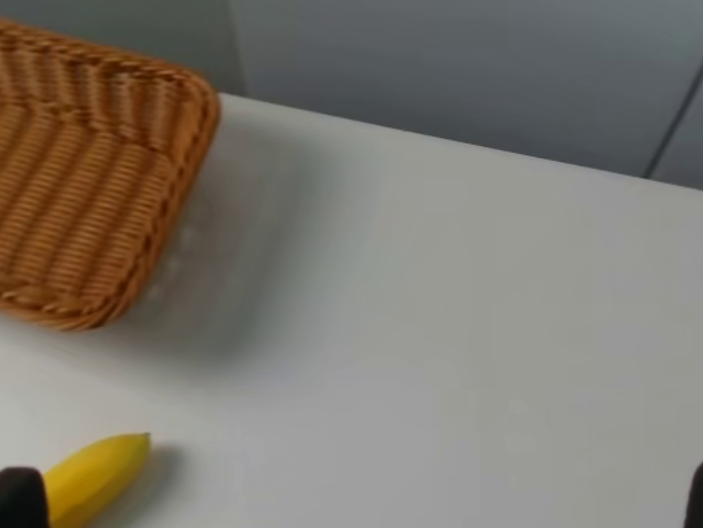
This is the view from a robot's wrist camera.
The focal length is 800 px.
<question>In this picture, how far from the camera is pixel [493, 36]?
A) 25.1 centimeters B) 102.9 centimeters C) 40.2 centimeters D) 64.3 centimeters</question>
<answer>D) 64.3 centimeters</answer>
<question>What is the depth value of pixel [659, 496]?
A) 95.0 centimeters B) 48.3 centimeters</question>
<answer>B) 48.3 centimeters</answer>
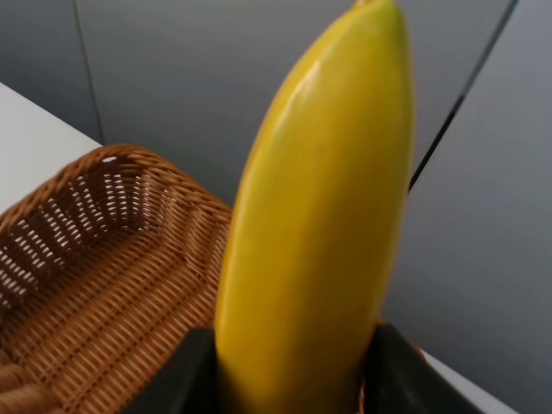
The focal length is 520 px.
<question>In this picture, how far from the camera is pixel [138, 283]?
A) 38.9 centimeters B) 77.0 centimeters</question>
<answer>A) 38.9 centimeters</answer>
<question>What is the depth value of pixel [266, 290]?
A) 14.0 centimeters B) 9.3 centimeters</question>
<answer>B) 9.3 centimeters</answer>
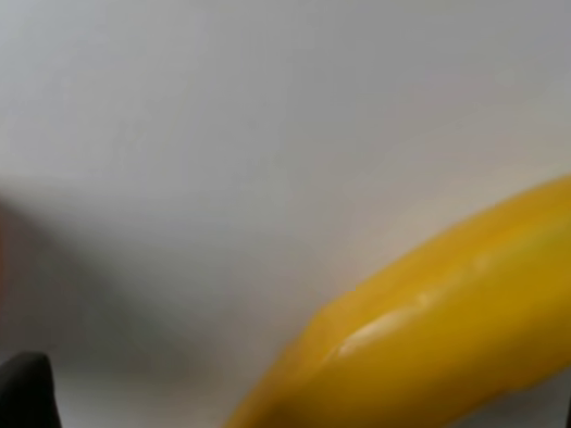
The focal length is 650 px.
<question>In this picture, how far from the camera is pixel [329, 223]?
A) 9.1 centimeters B) 27.9 centimeters C) 48.9 centimeters D) 15.9 centimeters</question>
<answer>D) 15.9 centimeters</answer>
<question>What is the depth value of pixel [454, 233]?
A) 5.2 centimeters B) 14.2 centimeters C) 8.6 centimeters</question>
<answer>B) 14.2 centimeters</answer>
